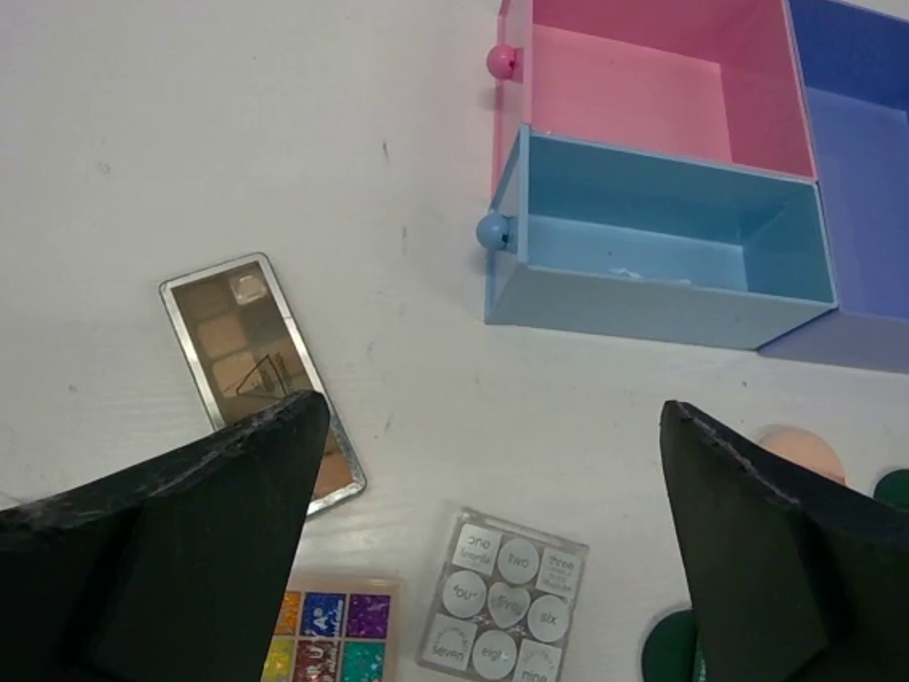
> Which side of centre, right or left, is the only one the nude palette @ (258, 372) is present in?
Left.
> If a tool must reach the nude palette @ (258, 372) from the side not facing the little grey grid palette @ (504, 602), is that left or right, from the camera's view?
Left.
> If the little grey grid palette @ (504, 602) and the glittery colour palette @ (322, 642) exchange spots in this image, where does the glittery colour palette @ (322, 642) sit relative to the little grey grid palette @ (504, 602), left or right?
Right.
